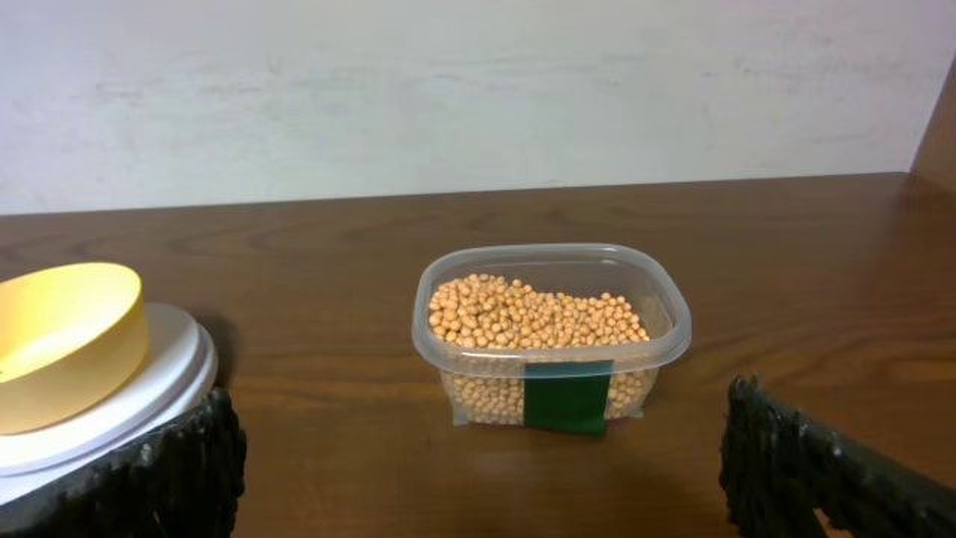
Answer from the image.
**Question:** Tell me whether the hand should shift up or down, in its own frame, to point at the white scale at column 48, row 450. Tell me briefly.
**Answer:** You'd move down.

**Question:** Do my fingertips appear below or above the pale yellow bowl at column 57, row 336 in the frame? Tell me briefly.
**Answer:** In the frame, the fingertips are below the pale yellow bowl at column 57, row 336.

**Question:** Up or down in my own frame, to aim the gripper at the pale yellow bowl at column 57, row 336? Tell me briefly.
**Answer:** Move down.

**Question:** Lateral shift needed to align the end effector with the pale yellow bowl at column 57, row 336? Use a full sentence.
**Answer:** The arm's lateral step to align the jaws with the pale yellow bowl is 27.8 cm left.

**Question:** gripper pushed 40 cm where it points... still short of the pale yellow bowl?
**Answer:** No

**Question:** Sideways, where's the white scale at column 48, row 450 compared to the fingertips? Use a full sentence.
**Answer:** The side-to-side move that centers the gripper on the white scale is 23.2 cm left.

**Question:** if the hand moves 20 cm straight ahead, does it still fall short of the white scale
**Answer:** No

